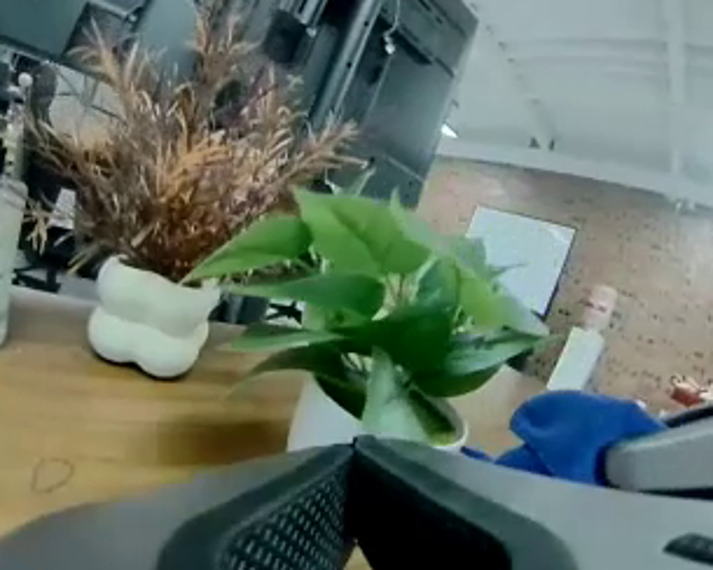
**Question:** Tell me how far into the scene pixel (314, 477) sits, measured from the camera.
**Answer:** Around 8.3 centimeters.

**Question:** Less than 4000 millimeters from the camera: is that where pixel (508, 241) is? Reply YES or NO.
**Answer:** YES

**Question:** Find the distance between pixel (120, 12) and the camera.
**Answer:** Estimated at 40.5 centimeters.

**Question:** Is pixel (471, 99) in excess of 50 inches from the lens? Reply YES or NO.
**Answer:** YES

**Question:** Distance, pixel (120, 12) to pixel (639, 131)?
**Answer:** Roughly 366.2 centimeters in a straight line.

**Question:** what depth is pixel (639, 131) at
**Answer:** Roughly 249.4 centimeters from the viewpoint.

